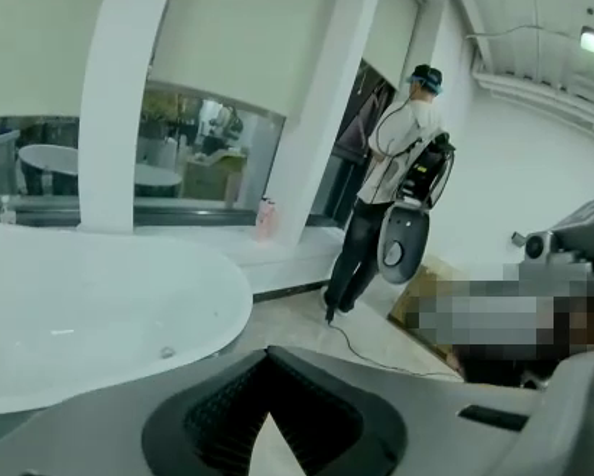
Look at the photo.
From the viewpoint of this photo, point (145, 117) is 82 centimeters away.
Of point (463, 255) and point (364, 167), the more distant from the viewpoint is point (463, 255).
The camera is separated from point (359, 256) by 138 centimeters.
